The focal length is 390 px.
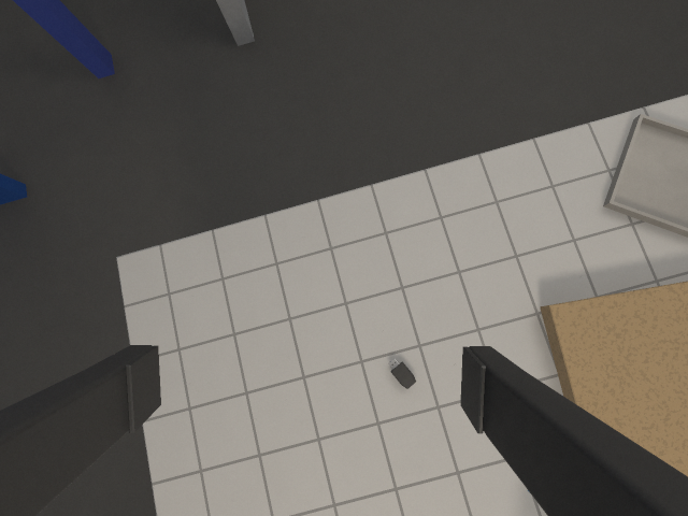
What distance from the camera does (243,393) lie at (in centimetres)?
37.9

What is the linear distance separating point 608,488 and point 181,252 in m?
0.408

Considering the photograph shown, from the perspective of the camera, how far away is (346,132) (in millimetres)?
1093

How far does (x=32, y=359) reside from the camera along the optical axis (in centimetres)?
104.4

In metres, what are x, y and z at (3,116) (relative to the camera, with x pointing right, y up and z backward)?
(-1.026, 0.426, -1.188)

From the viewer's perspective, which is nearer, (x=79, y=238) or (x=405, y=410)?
(x=405, y=410)

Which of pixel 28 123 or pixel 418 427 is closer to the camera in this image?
pixel 418 427

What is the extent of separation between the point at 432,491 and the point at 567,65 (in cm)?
116.6

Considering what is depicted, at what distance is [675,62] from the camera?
105.7 centimetres

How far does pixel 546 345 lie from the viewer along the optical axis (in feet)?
1.200

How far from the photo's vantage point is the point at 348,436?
36.4cm

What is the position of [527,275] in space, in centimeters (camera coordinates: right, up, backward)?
(17.6, -1.7, -37.9)

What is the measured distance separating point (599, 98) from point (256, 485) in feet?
3.980

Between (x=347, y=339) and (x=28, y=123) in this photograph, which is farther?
(x=28, y=123)

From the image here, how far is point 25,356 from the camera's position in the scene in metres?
1.047

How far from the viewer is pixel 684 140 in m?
0.388

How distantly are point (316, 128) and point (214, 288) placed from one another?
80.7cm
